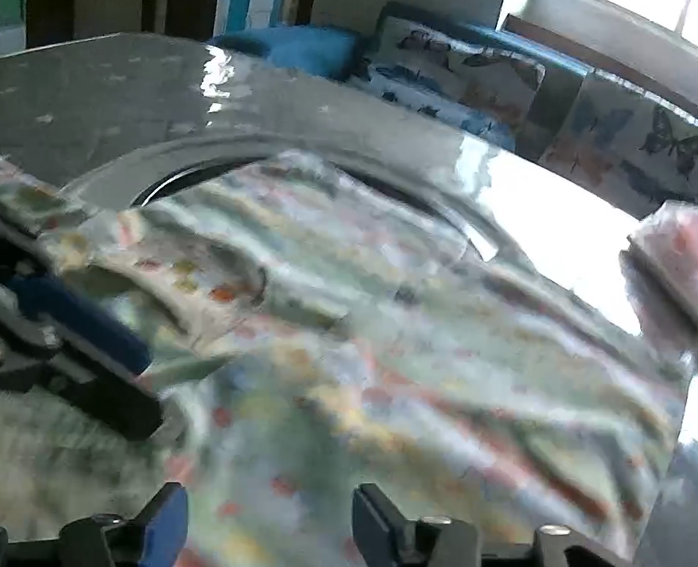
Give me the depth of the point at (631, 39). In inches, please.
80.5 in
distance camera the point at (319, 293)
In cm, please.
28.2 cm
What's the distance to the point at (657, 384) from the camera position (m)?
0.283 m
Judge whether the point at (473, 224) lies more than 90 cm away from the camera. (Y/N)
N
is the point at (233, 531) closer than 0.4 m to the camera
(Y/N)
Y
